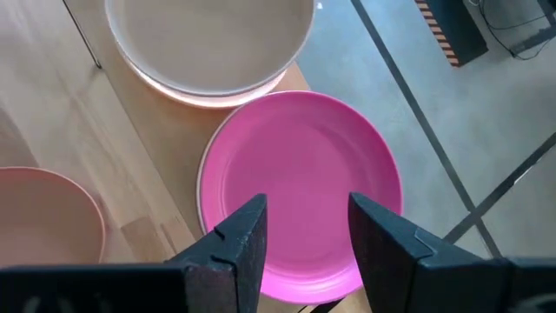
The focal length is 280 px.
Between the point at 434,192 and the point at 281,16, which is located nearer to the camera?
the point at 281,16

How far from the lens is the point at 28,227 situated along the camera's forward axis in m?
0.337

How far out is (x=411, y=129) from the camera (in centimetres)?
172.9

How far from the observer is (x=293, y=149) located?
0.292m

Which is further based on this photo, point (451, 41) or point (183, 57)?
point (451, 41)

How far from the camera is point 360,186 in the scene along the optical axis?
29.7 cm

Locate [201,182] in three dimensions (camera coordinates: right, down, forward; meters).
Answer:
(-0.069, 0.021, 0.238)

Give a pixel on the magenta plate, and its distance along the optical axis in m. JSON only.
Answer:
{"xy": [304, 175], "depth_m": 0.292}

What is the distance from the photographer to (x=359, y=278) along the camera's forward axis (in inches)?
9.93

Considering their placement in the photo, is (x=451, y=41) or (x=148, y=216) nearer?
(x=148, y=216)

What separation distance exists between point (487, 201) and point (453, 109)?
0.651 meters

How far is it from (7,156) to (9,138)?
0.92 inches

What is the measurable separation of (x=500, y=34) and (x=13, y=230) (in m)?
2.982

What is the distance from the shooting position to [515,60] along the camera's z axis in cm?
226.5

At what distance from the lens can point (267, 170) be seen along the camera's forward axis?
280mm

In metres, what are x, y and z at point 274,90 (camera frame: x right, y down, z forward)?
(-0.009, -0.077, 0.326)

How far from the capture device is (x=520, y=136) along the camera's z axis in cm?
209.5

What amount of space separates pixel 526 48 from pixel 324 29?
176.7cm
